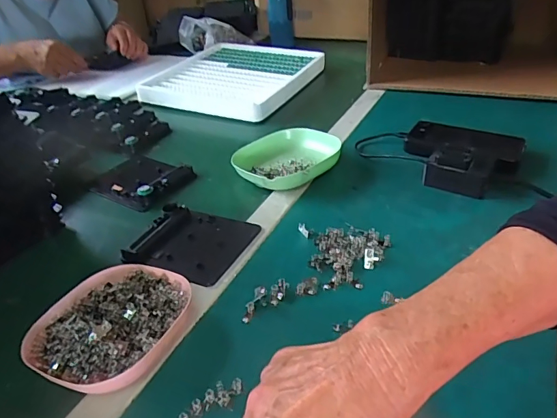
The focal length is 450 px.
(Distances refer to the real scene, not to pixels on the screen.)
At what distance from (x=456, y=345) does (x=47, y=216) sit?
49.5cm

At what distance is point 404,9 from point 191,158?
0.595 m

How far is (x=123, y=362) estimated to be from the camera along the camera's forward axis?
0.368 meters

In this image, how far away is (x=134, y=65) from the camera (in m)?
1.008

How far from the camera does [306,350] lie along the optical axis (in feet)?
0.912

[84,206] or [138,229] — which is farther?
[84,206]

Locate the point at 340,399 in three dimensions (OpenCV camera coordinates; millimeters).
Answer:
(33, 101, 239)

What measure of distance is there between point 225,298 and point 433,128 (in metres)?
0.414

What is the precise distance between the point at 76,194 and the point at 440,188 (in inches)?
19.70

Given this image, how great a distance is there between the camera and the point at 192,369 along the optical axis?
388mm

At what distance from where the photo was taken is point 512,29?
3.194 ft

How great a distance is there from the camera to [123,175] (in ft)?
2.171

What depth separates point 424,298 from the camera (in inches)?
10.61

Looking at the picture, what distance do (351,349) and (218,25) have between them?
0.999 metres

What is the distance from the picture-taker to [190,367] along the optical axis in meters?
0.390

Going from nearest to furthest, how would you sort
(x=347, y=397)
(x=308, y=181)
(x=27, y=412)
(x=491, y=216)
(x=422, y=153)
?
(x=347, y=397) < (x=27, y=412) < (x=491, y=216) < (x=308, y=181) < (x=422, y=153)

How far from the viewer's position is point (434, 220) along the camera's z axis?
537 mm

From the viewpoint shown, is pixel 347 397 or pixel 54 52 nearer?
pixel 347 397

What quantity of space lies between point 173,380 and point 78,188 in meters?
0.377

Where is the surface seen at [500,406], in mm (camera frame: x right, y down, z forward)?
(172, 153, 350)

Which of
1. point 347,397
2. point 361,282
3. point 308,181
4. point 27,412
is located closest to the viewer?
point 347,397

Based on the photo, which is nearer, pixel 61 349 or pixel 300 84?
pixel 61 349

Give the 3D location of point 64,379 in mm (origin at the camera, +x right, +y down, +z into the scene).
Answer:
(-170, 135, 358)
